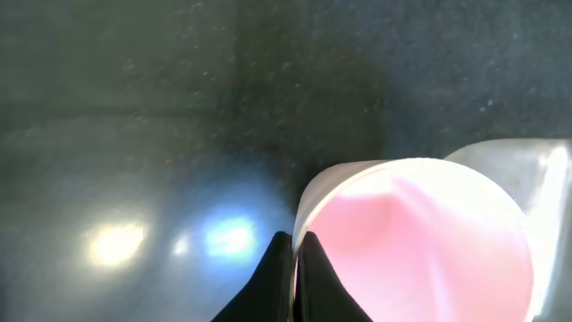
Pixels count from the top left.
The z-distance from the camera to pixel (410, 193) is 12.7 cm.
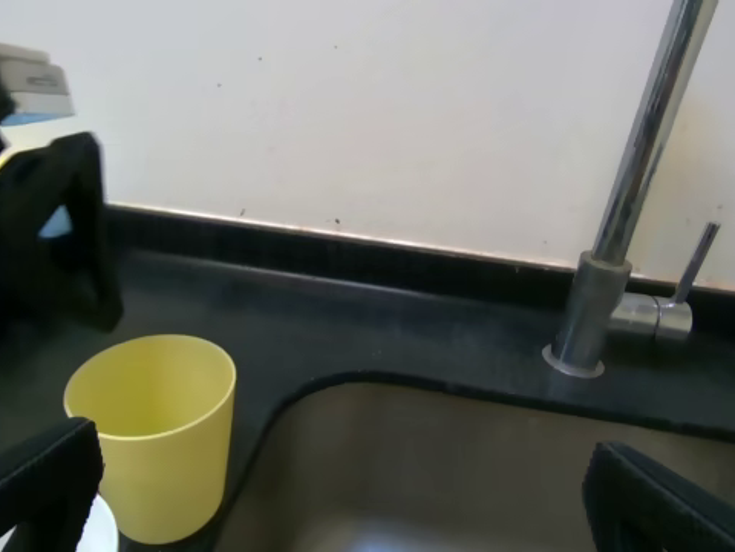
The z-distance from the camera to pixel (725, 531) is 6.6 cm.
